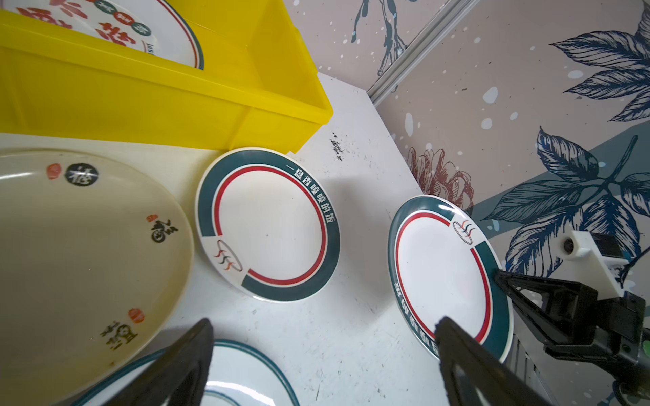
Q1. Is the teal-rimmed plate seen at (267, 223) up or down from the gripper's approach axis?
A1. Shift down.

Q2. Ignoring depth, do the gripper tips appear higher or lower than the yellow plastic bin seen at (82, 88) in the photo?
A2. In the photo, the gripper tips appear lower than the yellow plastic bin seen at (82, 88).

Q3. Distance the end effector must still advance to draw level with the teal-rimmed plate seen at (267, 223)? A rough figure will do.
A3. 0.17 m ahead.

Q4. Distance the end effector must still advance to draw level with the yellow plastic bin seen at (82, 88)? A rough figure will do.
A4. 0.11 m ahead.

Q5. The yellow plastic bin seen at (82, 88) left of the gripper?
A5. yes

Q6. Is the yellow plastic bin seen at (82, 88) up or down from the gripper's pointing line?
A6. It's up in the gripper's frame.

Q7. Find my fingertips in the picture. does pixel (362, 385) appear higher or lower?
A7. Pixel (362, 385) is lower in the picture.

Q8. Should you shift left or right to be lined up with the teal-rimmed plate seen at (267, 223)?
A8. Hmm, left.

